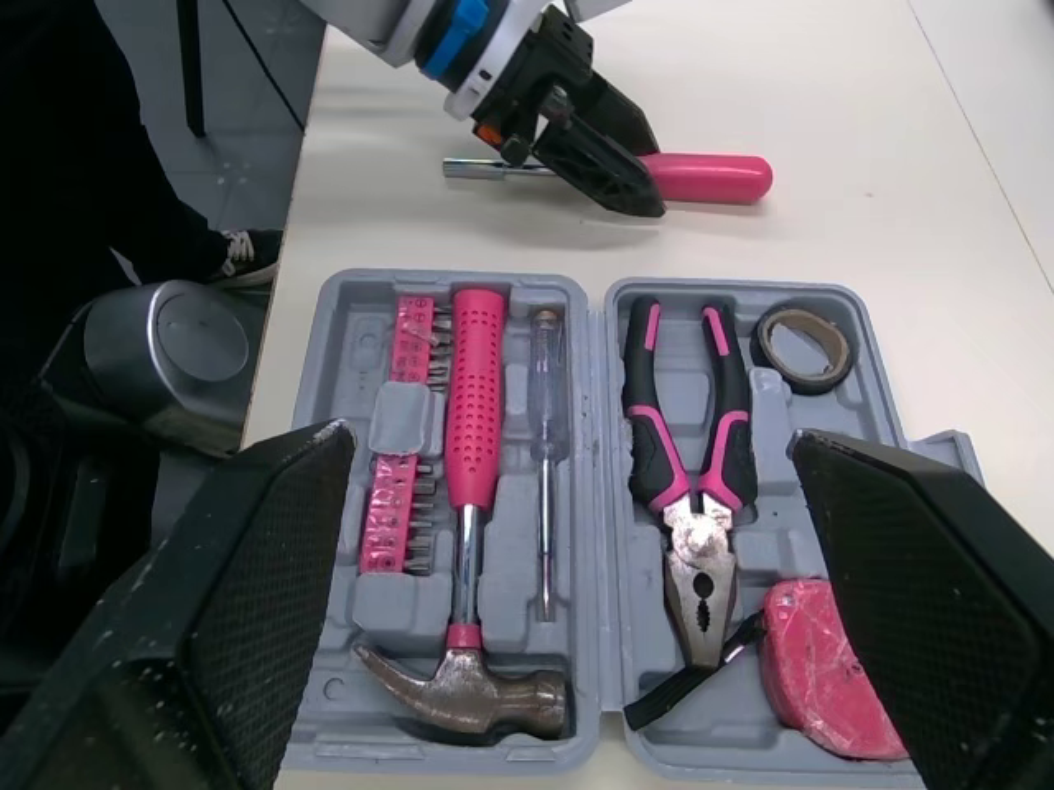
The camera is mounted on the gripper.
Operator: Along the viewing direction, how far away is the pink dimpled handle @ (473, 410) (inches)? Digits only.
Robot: 10
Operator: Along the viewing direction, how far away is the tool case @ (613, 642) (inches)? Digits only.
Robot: 9
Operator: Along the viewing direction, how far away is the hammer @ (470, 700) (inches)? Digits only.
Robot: 8
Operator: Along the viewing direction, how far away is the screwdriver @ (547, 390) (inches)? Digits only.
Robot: 11
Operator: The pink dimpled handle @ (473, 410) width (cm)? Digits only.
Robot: 2
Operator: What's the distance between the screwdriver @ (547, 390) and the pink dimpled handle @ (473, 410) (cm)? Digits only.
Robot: 3
